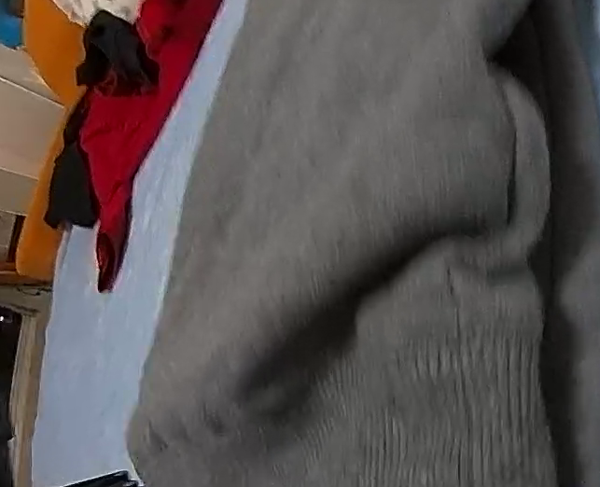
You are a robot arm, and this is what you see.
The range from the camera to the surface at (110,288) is 78 cm.
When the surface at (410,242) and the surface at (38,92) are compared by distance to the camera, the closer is the surface at (410,242).
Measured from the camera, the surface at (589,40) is 16 cm away.
